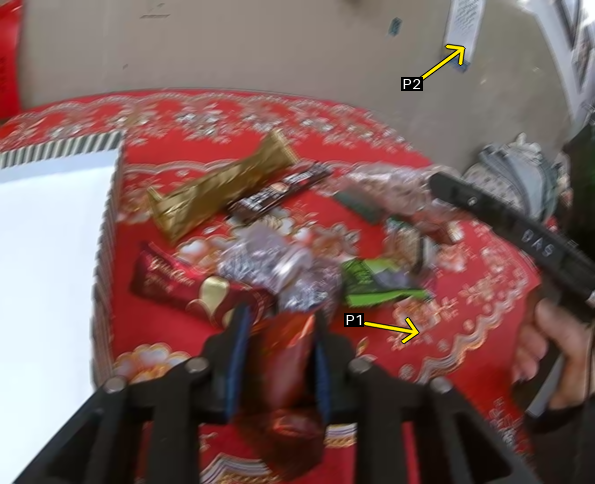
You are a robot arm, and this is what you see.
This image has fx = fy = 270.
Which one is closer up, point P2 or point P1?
Point P1.

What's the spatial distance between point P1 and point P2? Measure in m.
0.955 meters.

